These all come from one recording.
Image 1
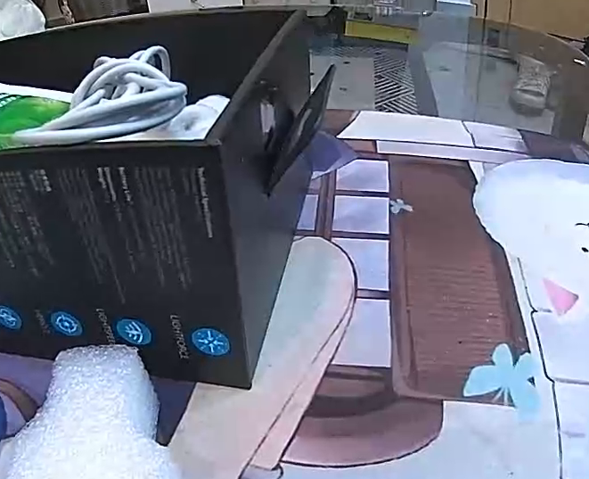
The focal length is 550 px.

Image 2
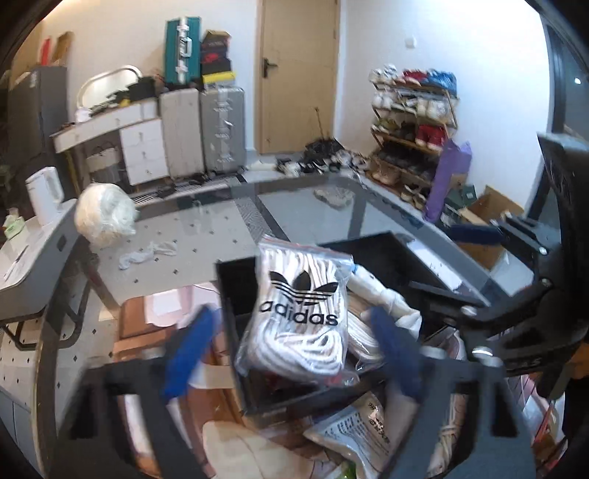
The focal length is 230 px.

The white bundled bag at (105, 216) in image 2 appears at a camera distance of 10.7 inches.
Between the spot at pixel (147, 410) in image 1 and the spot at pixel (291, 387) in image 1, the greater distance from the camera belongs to the spot at pixel (291, 387) in image 1.
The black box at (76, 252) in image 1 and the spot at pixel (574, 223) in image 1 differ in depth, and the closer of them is the black box at (76, 252) in image 1.
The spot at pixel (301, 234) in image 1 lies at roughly 8.0 inches from the camera.
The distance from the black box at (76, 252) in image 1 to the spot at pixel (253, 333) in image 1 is 2.0 inches.
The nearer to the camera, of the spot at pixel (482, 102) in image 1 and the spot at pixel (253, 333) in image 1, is the spot at pixel (253, 333) in image 1.
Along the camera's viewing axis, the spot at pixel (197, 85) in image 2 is 51.2 inches out.
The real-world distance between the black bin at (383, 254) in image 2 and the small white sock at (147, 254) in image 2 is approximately 12.7 inches.
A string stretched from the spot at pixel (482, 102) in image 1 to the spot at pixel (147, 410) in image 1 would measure 10.9 inches.
